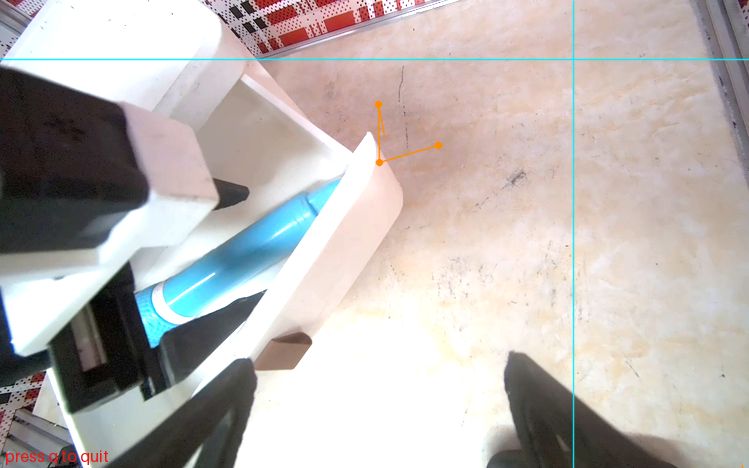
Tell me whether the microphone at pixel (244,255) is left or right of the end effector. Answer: Left.
